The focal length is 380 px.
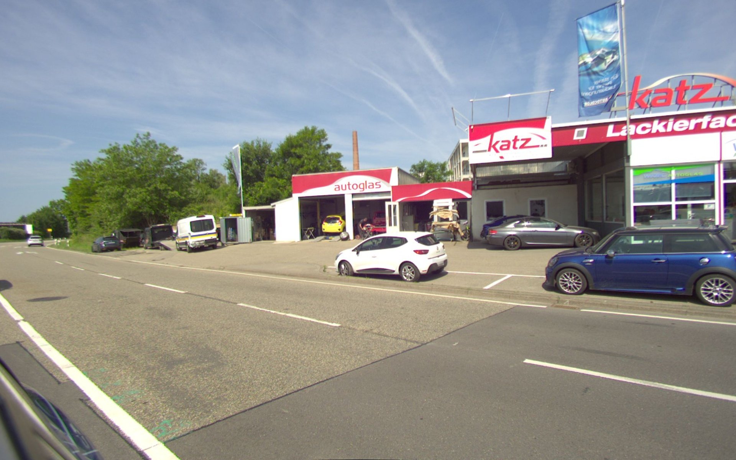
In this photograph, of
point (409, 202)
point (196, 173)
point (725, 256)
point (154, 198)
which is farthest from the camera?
point (196, 173)

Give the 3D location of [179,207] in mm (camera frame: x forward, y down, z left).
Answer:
(48005, -2545, 22911)

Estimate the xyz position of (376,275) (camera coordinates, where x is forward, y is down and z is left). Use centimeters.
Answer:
(1214, 146, -46)

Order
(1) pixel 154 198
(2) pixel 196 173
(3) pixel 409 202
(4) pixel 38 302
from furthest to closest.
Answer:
1. (2) pixel 196 173
2. (1) pixel 154 198
3. (3) pixel 409 202
4. (4) pixel 38 302

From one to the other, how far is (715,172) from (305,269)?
1532 cm

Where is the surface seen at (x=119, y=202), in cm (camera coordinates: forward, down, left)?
(4391, -296, 2787)

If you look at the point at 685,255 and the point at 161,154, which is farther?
the point at 161,154

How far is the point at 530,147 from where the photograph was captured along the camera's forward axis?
14.7 meters

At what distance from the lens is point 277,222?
28.9m

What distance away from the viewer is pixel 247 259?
22.2 meters

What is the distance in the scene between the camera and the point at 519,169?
22193mm

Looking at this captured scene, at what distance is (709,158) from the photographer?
13.0m

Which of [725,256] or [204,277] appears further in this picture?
[204,277]

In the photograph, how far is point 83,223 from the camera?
185 ft

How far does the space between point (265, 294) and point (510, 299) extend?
6.15 metres

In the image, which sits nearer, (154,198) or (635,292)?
(635,292)

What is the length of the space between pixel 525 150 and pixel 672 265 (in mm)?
8166

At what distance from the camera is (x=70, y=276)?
56.9 ft

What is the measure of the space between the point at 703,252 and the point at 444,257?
242 inches

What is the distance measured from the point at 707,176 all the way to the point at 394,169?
1644cm

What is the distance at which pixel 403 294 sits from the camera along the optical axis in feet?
32.3

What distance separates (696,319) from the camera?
20.6 ft

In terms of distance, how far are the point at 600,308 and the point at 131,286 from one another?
1374 centimetres
